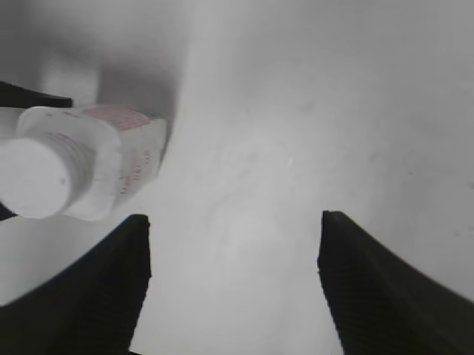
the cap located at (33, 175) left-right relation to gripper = Left
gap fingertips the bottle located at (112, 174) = 10.0 cm
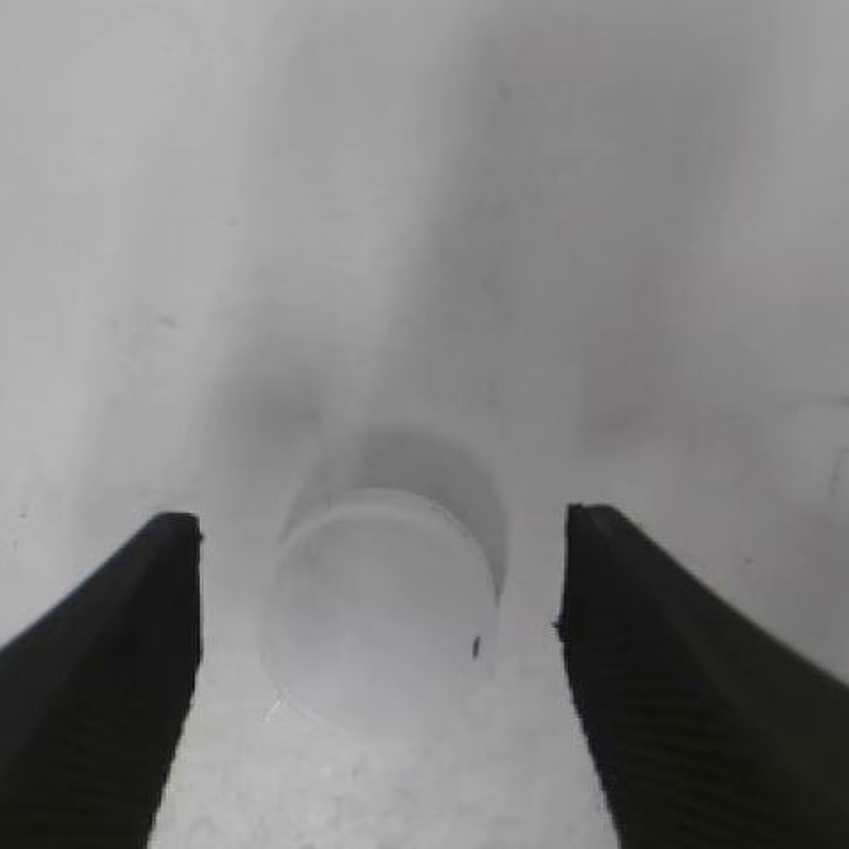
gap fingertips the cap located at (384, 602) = 2.0 cm
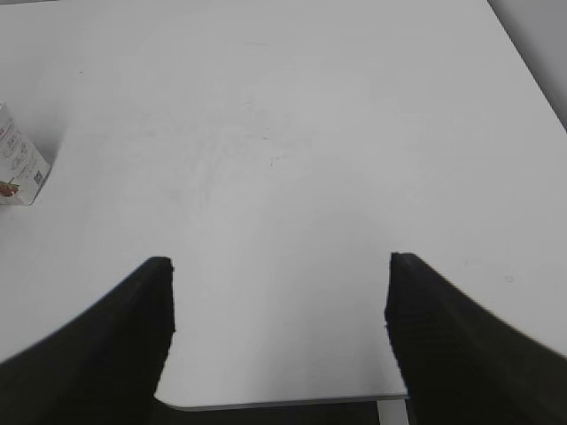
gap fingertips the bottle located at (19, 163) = 38.6 cm
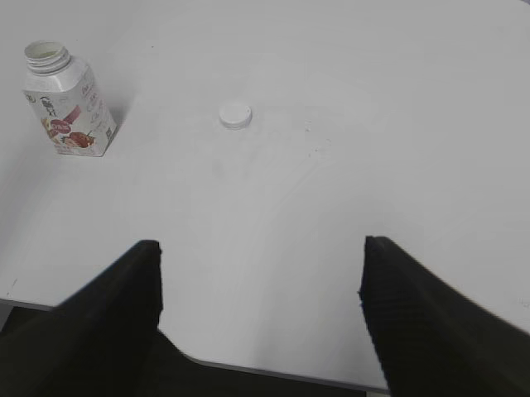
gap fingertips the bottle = 35.8 cm
